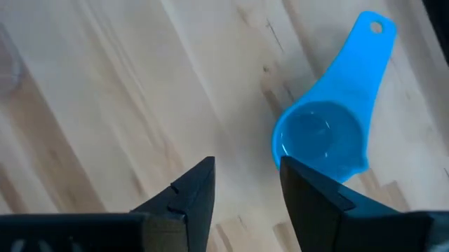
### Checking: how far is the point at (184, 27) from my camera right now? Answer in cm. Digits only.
18.9

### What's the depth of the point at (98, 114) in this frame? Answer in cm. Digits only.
20.3

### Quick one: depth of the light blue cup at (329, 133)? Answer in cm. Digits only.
16.7

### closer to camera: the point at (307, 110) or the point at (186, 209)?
point at (186, 209)

